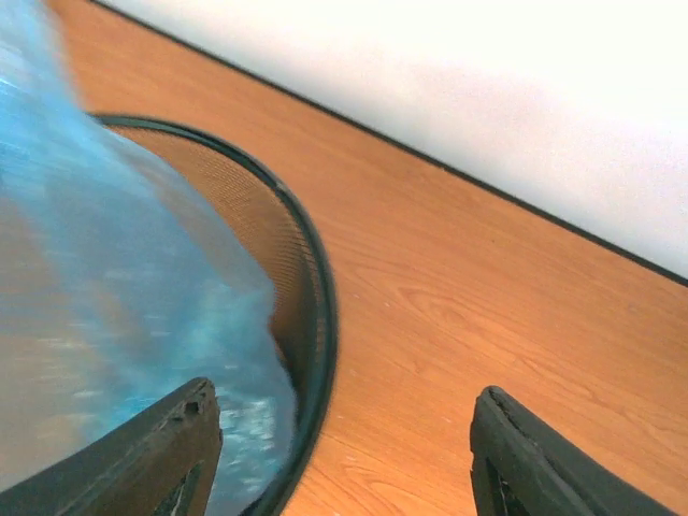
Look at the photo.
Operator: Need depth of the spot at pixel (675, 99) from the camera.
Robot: 0.393 meters.
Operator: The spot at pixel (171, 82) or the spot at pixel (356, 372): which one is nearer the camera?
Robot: The spot at pixel (356, 372).
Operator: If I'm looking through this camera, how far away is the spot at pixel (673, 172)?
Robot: 0.446 meters.
